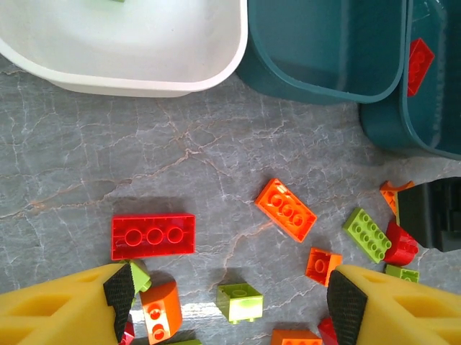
Input: Is the lime green brick seen at <361, 228> too wide to fit in the gripper, which opens to 20 millimetres? (yes/no)
Output: yes
Input: Is the red lego seen at <140, 235> too wide to fit in the gripper, which opens to 15 millimetres? (yes/no)
Output: yes
Input: The lime green brick seen at <361, 228> is fixed in place; which horizontal direction should the red lego seen at <140, 235> be shifted to reach it?
Output: right
Input: Against the white tub seen at <141, 48>, is the lime green brick seen at <361, 228> positioned right or left in this shot?
Output: right
Input: Tell me whether the white tub seen at <141, 48> needs to go down or up in the image to reach the red lego seen at <140, 235>.
Output: down
